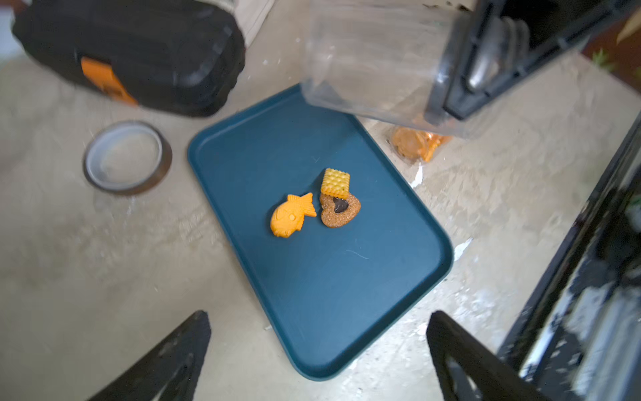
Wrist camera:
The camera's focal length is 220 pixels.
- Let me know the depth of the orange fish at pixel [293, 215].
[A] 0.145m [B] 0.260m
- [B] 0.260m
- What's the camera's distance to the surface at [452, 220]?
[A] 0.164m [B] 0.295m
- [B] 0.295m
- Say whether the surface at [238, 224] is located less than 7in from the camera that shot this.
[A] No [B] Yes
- [A] No
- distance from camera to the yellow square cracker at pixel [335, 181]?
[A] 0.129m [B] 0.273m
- [B] 0.273m
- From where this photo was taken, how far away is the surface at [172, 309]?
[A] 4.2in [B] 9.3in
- [B] 9.3in
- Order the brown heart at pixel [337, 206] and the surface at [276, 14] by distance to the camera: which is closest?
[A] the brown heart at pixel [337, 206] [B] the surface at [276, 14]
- [A] the brown heart at pixel [337, 206]
